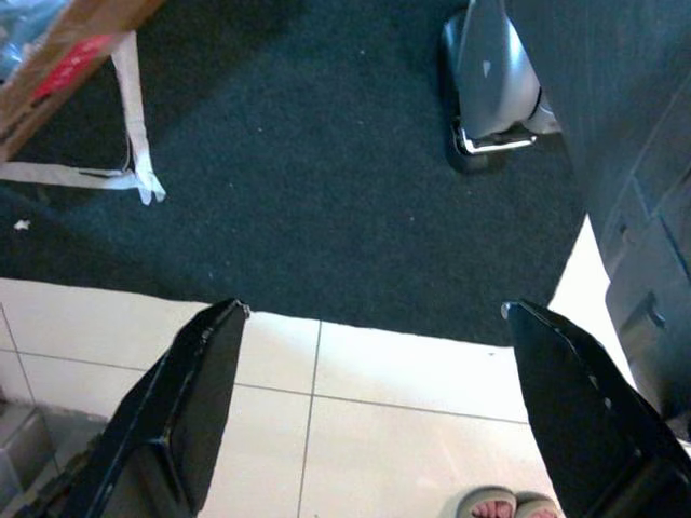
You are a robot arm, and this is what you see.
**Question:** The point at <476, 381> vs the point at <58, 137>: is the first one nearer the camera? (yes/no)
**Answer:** no

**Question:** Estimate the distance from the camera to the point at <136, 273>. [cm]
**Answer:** 71.3cm

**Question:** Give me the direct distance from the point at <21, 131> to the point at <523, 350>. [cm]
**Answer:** 66.9cm

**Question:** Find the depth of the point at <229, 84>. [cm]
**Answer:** 57.0cm

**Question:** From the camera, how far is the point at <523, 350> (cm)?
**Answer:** 10.5cm

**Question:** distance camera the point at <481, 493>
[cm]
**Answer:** 86.4cm

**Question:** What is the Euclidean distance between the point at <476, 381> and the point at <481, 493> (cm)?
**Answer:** 26.3cm

